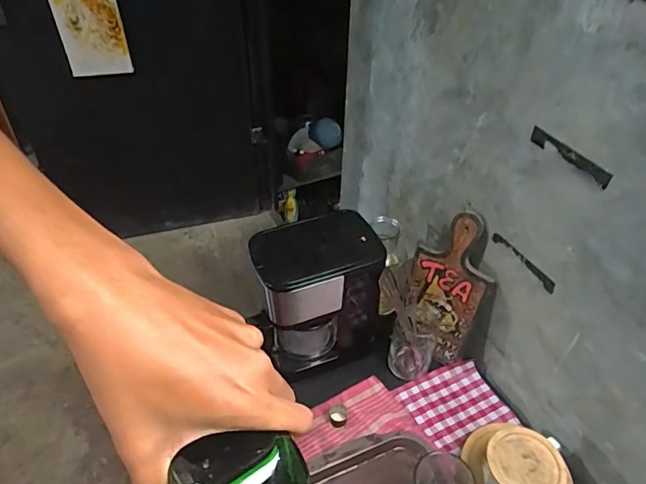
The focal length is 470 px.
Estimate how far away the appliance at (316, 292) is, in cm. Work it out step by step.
Edges: (316, 216), (316, 366)
True size ~ 26.3 cm
Size in pixels = 366 - 216 = 150 px
Depth = focal length * true size / size in pixels = 470 * 26.3 / 150 = 82.4 cm
